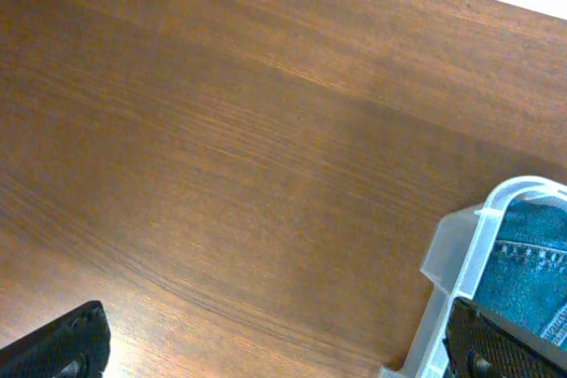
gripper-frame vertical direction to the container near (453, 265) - down
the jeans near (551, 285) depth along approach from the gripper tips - 10.0 cm
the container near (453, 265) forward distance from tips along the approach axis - 12.2 cm
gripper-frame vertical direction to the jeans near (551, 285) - down
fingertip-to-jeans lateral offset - 17.1 cm right
